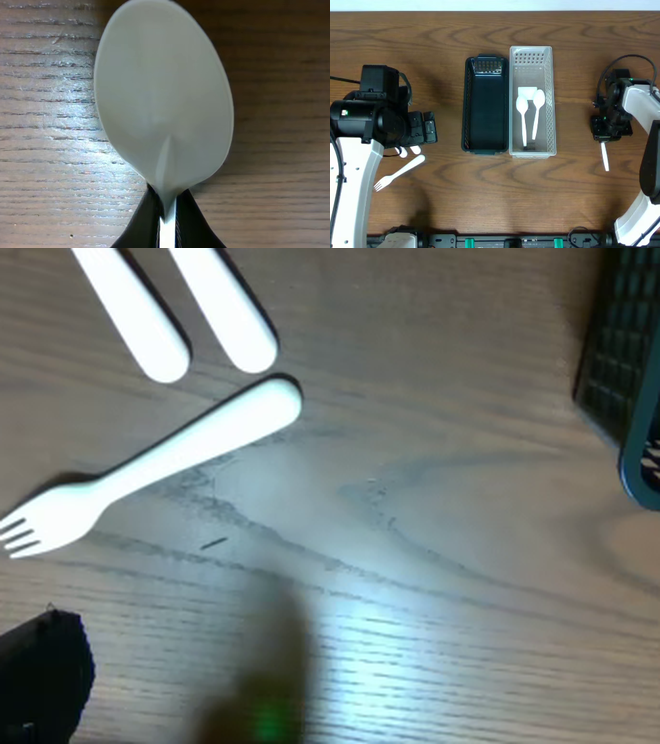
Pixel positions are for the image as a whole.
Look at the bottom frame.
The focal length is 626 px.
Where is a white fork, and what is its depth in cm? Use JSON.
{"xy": [146, 464], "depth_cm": 29.2}
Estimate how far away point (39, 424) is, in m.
0.286
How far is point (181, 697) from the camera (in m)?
0.324
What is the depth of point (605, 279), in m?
0.282
